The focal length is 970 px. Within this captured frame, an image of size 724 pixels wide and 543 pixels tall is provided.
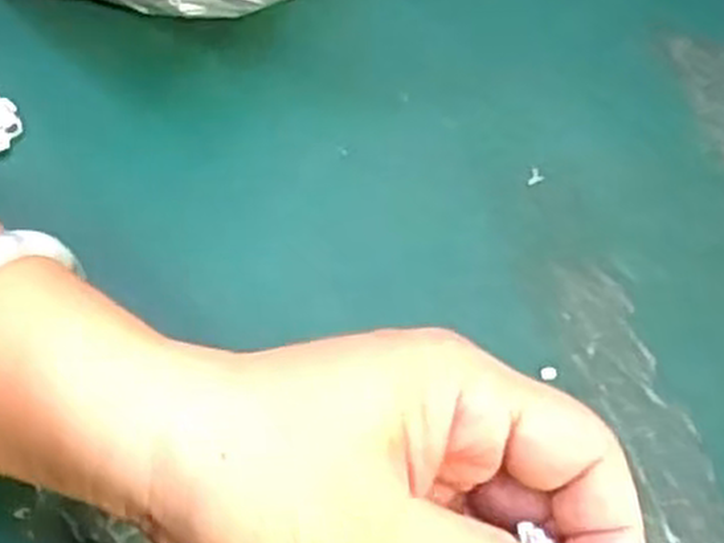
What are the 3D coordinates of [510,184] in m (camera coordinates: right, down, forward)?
(0.054, -0.034, 0.390)

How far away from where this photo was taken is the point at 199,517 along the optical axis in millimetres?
210

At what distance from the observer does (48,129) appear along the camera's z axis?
0.374 meters

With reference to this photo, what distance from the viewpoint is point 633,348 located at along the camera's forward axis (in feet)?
1.198

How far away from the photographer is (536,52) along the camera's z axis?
0.428 meters

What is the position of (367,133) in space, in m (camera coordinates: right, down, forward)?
(0.000, -0.056, 0.394)

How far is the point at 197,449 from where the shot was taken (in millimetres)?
211

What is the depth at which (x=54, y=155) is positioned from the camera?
37.0cm

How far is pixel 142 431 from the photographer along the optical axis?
0.214 metres

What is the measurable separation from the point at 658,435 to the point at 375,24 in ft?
0.649

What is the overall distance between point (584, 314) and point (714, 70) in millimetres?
135

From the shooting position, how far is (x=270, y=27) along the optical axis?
0.411 metres

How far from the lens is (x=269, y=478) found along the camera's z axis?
0.677 feet

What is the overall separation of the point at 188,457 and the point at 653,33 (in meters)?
0.316

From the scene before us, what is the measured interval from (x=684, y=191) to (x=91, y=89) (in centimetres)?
23.6

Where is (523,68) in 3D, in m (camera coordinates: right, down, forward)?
(0.065, -0.086, 0.422)

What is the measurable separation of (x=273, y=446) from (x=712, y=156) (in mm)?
265

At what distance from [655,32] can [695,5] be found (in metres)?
0.024
